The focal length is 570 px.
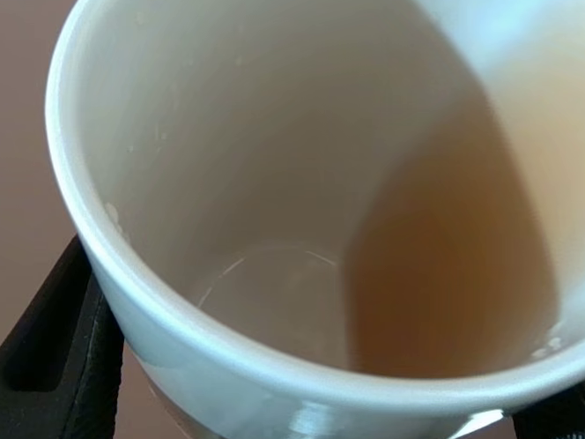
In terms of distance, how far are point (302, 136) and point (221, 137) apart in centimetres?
2.3

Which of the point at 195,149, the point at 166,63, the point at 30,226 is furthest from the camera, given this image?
the point at 30,226

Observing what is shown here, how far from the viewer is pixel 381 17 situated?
12.8 centimetres

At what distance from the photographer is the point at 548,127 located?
0.117 m

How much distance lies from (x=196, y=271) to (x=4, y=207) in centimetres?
22.3

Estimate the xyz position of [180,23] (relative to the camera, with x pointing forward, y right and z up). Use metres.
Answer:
(0.110, -0.022, 0.037)

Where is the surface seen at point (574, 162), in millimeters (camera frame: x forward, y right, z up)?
(111, 52, 10)

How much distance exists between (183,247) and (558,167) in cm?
9.3

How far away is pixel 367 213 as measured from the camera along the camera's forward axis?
0.166m

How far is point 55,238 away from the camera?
1.141 feet

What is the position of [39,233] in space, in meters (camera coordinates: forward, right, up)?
(0.344, -0.156, -0.009)

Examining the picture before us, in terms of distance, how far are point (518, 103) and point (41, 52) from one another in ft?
0.888

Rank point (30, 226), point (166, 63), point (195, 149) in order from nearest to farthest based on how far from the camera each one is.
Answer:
point (166, 63) < point (195, 149) < point (30, 226)

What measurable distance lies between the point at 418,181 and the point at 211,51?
6.2 centimetres

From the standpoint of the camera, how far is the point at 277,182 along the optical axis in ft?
0.540

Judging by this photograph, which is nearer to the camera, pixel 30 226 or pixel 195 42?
pixel 195 42

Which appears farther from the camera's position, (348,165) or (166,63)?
(348,165)

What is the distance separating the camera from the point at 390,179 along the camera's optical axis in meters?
0.156

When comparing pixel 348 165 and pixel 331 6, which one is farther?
pixel 348 165

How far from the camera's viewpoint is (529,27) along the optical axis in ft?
0.379

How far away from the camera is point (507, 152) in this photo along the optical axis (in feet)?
0.420

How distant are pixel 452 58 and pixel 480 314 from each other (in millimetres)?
58

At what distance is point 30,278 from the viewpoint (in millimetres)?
353
